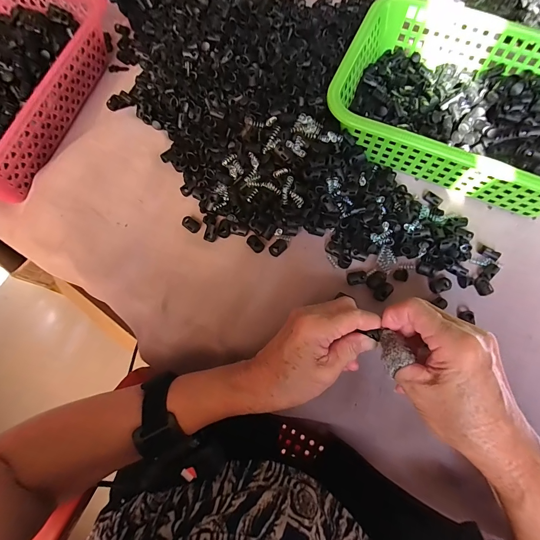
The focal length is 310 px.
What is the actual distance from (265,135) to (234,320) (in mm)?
204

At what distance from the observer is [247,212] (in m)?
0.349

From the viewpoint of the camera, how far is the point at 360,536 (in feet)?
0.984

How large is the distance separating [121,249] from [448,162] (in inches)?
14.49

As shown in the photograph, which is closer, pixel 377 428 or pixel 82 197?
pixel 377 428

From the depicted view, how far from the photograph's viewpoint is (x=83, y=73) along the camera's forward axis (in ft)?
1.300

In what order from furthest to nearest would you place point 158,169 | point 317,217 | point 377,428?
point 158,169
point 317,217
point 377,428

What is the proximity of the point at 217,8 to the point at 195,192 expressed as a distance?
0.870ft

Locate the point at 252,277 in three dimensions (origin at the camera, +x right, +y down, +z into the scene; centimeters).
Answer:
(-1.9, 0.8, 33.5)

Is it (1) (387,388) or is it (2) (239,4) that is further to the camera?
(2) (239,4)

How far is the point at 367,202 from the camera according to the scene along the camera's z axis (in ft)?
1.100

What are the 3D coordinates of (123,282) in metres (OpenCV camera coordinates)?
(-0.166, 0.015, 0.349)

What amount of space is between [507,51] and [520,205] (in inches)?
7.85

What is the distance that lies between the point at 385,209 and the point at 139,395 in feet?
1.002

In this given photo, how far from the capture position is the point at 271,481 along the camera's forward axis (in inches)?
12.10

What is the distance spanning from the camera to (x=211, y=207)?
35.1 centimetres

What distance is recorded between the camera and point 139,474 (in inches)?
11.45

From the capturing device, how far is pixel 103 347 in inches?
31.42

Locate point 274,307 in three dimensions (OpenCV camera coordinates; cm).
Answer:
(0.5, 4.0, 32.4)

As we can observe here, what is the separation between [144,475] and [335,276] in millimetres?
268

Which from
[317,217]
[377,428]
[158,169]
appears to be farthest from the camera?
[158,169]

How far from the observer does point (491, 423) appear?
19.8 cm

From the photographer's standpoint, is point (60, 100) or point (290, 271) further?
point (60, 100)
